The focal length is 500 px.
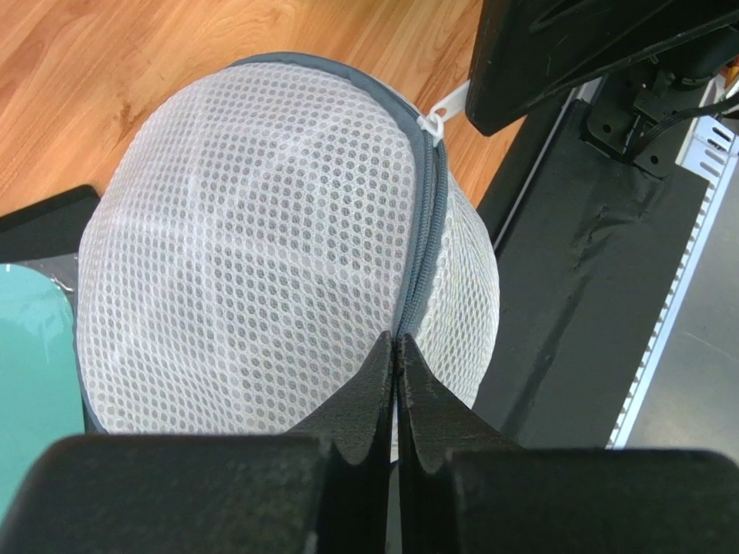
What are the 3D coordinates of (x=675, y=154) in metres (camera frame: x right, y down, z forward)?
(0.216, -0.087, 0.339)

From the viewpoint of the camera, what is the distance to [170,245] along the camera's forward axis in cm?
17.3

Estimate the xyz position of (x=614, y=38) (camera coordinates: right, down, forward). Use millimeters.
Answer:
(68, -66, 134)

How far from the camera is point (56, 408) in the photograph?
0.258m

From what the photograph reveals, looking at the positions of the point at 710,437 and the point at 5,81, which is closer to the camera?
the point at 5,81

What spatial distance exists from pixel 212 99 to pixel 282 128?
3.6 cm

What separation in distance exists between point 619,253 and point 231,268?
0.870ft

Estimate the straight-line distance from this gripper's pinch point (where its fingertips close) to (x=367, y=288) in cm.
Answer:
1.9

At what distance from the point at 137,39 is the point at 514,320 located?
0.281 m

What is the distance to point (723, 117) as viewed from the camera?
35.7cm

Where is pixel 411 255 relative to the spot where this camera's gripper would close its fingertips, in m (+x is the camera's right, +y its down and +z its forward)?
(0.005, -0.027, 0.003)

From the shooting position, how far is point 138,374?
0.174 m

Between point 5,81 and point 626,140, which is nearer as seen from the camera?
point 5,81

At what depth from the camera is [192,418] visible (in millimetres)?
167

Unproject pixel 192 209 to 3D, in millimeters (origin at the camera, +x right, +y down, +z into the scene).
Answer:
(-60, -23, 172)

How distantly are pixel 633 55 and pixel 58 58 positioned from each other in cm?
30.0

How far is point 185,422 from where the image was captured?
16.8 centimetres

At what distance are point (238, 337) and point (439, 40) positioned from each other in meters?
0.258

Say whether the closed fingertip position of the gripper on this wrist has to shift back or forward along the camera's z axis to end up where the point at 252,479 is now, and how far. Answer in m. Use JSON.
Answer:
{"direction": "back", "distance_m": 0.117}

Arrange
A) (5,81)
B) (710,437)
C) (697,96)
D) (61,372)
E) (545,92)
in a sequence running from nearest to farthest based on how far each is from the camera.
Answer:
(545,92) < (61,372) < (5,81) < (710,437) < (697,96)

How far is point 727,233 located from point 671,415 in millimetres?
138

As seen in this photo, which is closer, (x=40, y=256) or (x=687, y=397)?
(x=40, y=256)

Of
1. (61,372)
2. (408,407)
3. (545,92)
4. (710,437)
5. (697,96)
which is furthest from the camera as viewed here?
(697,96)

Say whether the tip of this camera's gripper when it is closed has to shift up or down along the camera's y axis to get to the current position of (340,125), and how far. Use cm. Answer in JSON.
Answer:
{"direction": "up", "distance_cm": 7.0}

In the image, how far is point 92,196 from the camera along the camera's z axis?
10.98 inches

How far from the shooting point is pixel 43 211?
27.5 cm

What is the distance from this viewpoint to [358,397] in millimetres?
95
